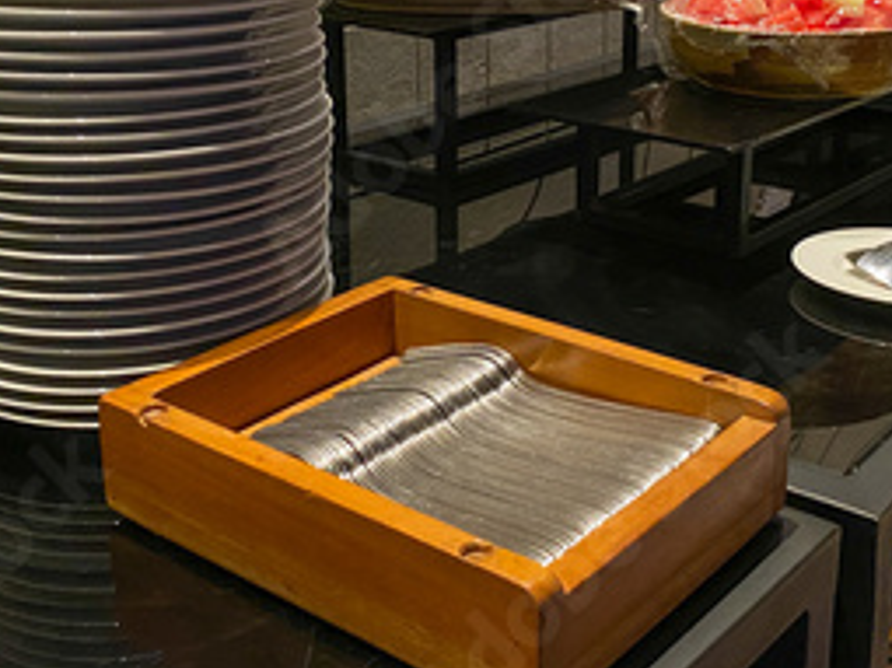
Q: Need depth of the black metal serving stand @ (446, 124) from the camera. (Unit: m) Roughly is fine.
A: 1.43
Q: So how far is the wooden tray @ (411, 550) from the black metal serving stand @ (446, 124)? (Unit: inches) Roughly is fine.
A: 24
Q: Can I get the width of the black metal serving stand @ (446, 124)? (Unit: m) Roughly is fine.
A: 0.26
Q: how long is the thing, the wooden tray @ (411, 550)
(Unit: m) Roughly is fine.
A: 0.32
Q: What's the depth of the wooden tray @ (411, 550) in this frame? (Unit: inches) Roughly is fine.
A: 34
